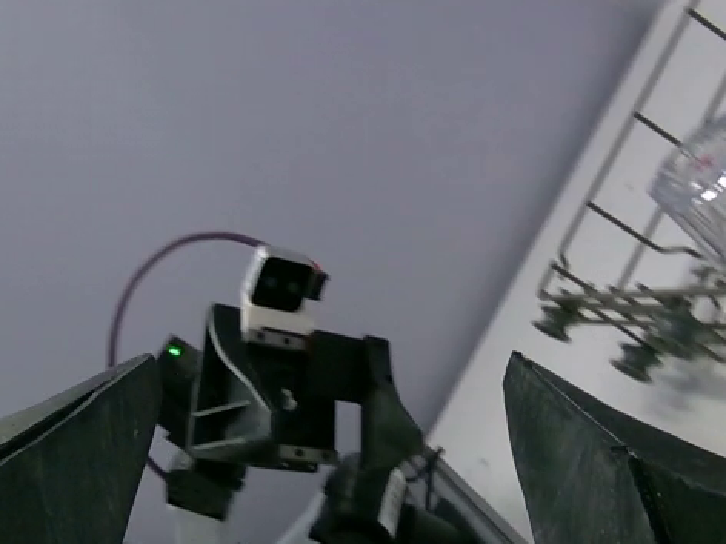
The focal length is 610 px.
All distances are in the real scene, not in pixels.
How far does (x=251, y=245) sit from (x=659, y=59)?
57.3 centimetres

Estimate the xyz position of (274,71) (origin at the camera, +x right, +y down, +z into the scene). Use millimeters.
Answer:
(-122, -276, 840)

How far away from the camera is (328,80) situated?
0.850 meters

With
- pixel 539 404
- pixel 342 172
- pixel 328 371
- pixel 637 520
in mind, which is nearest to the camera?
pixel 637 520

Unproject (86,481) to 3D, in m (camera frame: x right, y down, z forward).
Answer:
(-0.051, 0.039, 0.108)

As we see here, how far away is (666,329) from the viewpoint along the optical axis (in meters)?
0.314

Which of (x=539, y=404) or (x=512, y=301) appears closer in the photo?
(x=539, y=404)

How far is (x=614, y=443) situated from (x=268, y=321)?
0.359 metres

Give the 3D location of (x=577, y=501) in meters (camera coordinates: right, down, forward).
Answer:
(0.036, 0.039, 0.100)

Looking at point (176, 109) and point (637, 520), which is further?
point (176, 109)

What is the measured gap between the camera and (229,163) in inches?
32.44

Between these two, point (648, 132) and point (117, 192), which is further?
point (117, 192)

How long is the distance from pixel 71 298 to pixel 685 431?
71.7cm

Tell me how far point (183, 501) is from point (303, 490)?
0.356 metres

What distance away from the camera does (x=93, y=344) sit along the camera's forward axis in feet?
2.578

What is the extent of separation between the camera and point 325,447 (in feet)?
1.358

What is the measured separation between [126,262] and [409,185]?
1.312 ft

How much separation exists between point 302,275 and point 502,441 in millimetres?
300

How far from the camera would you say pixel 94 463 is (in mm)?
111

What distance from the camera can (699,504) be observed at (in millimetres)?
66

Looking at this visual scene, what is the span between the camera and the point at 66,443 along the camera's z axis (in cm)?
10.1

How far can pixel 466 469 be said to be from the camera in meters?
0.652

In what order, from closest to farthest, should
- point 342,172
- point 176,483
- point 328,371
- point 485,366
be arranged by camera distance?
1. point 328,371
2. point 176,483
3. point 485,366
4. point 342,172
